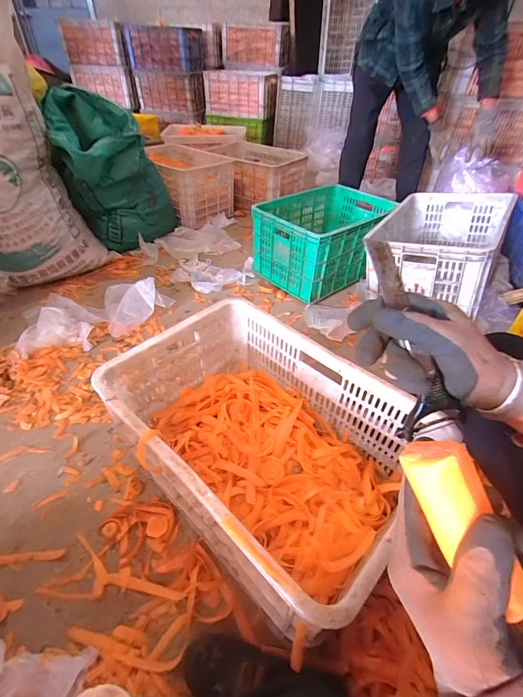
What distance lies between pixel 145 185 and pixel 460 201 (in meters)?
1.217

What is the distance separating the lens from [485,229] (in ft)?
4.116

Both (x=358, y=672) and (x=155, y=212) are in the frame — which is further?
(x=155, y=212)

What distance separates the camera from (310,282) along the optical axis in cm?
114.5

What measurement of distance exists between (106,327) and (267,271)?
0.620 meters

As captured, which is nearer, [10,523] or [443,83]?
[10,523]

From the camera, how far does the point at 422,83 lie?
1292 millimetres

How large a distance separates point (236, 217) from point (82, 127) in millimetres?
765

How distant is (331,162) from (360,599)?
263.0 centimetres

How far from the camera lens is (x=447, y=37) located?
1309 mm

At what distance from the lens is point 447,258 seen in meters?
0.914

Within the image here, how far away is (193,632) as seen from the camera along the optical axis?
1.770 ft

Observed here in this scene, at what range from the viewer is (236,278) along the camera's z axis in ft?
4.236

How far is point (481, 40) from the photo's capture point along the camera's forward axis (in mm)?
1248

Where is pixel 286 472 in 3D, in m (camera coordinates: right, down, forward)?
(0.047, 0.239, 0.640)

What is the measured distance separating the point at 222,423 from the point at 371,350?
47.7 cm

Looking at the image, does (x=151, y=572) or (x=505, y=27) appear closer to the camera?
(x=151, y=572)

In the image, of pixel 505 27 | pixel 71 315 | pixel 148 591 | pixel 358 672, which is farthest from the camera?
pixel 505 27

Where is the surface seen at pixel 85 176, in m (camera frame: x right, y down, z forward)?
(-0.635, -0.621, 1.196)

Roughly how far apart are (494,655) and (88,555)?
654mm

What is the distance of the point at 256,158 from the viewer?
1.994 meters

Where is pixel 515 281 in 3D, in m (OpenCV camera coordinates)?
(0.964, -0.256, 1.262)

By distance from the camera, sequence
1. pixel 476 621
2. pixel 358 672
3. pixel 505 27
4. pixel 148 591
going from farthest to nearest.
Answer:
pixel 505 27 > pixel 148 591 > pixel 358 672 > pixel 476 621
